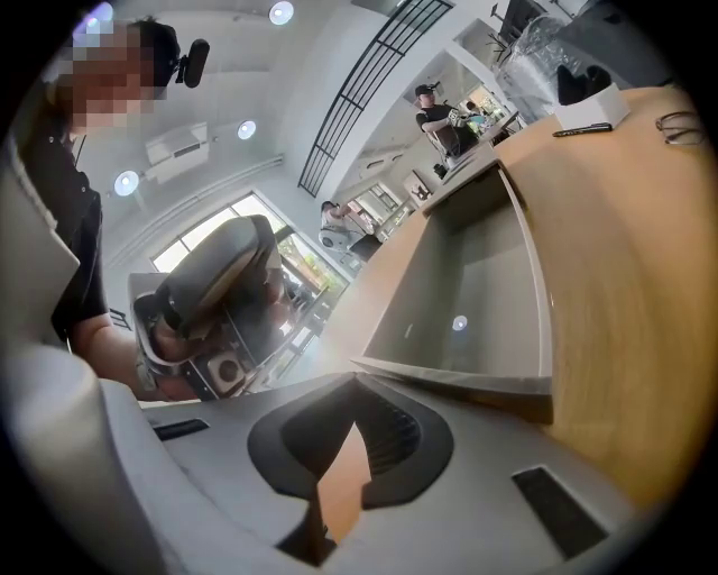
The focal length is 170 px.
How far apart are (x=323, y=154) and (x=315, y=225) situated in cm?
234.0

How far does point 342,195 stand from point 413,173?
3.919m

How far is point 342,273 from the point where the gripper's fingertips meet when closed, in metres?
5.657

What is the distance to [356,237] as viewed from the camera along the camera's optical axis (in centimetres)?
263.0

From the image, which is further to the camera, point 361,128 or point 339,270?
point 339,270

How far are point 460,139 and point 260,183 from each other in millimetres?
6066

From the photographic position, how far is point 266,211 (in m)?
5.166

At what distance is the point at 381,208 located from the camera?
836.1 cm

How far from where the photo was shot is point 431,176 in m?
7.317

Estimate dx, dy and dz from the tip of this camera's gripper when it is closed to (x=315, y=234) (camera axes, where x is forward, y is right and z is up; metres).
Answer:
(5.448, -1.498, 1.723)

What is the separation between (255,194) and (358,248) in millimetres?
5011

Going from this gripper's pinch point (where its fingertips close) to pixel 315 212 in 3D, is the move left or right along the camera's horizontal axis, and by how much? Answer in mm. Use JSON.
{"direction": "left", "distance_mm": 1591}

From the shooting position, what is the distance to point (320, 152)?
4.469 m

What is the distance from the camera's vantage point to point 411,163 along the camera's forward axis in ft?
23.839

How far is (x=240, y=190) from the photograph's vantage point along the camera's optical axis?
4542 mm

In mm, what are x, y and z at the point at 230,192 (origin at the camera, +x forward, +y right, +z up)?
(4305, -4185, 2928)

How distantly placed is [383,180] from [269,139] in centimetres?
597.0

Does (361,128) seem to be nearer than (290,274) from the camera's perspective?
Yes

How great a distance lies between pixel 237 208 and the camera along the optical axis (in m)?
4.628

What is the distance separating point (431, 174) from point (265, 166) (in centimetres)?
740.4

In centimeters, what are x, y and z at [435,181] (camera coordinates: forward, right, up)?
(735.6, 380.9, 511.2)

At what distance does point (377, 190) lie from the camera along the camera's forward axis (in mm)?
8357

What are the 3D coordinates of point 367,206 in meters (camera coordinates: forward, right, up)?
(7.862, 0.363, 3.769)
